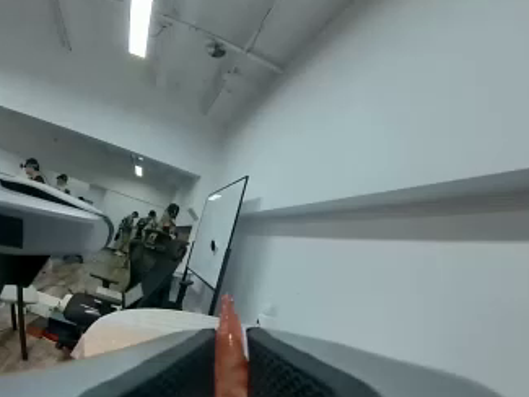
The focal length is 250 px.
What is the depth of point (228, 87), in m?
2.871
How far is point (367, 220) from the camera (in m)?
1.067
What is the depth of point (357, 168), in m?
1.023
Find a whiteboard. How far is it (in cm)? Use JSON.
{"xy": [212, 243], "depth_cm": 200.2}
